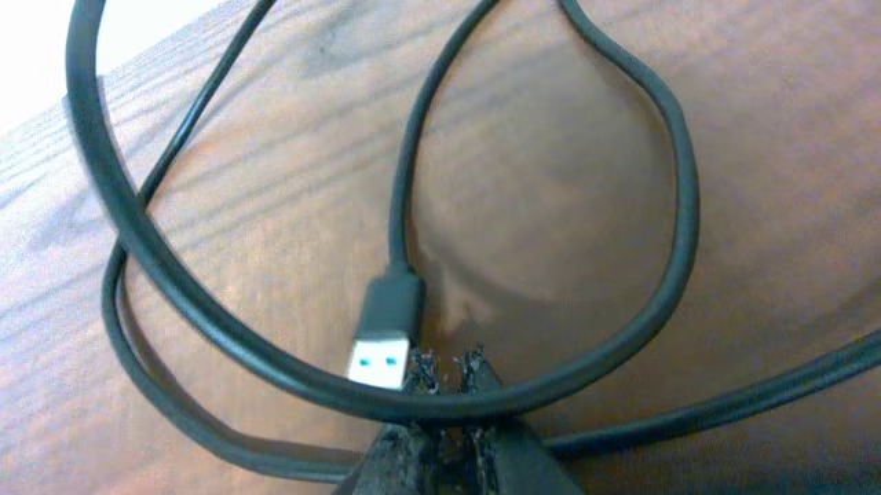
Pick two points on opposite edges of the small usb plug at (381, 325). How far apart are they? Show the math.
Physical size ≈ 1.6 cm
Endpoints: (359, 319), (418, 335)
Size in pixels = √((418 − 359)² + (335 − 319)²) = 61 px
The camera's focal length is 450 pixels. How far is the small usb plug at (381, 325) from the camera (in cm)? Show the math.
Depth = focal length × physical size ÷ size in pixels = 450 × 1.6 ÷ 61 = 11.8 cm
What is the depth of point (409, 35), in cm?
17.7
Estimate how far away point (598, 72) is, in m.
0.14
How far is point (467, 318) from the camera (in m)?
0.11
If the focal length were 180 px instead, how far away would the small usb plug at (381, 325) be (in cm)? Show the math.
Depth = focal length × physical size ÷ size in pixels = 180 × 1.6 ÷ 61 = 4.7 cm
